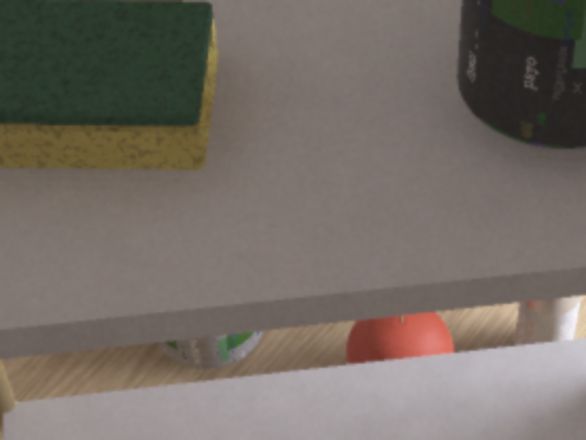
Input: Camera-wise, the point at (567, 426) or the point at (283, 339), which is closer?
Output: point at (567, 426)
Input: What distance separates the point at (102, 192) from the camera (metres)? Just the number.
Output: 0.513
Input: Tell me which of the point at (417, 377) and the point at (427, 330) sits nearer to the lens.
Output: point at (417, 377)
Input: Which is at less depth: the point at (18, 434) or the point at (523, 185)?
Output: point at (523, 185)
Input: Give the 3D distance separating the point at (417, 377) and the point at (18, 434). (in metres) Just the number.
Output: 0.216
